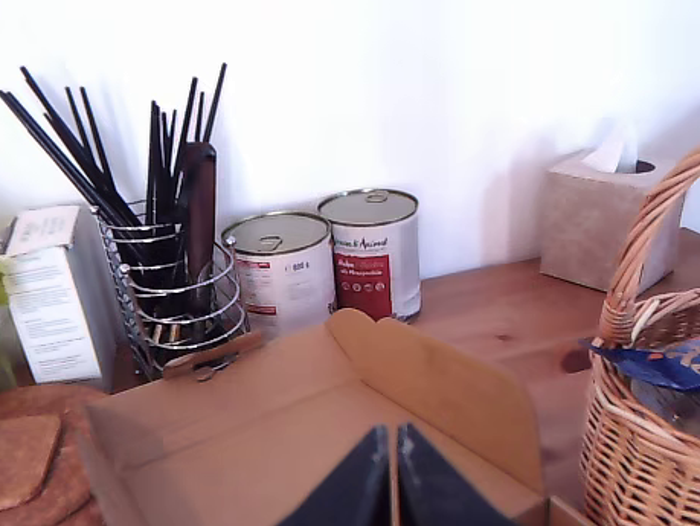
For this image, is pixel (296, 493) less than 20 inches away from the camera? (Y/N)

Y

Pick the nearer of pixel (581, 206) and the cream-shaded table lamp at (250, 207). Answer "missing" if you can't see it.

missing

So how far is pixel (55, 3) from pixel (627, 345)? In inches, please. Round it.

20 inches

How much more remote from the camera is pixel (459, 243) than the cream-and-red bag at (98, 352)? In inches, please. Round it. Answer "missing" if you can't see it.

missing

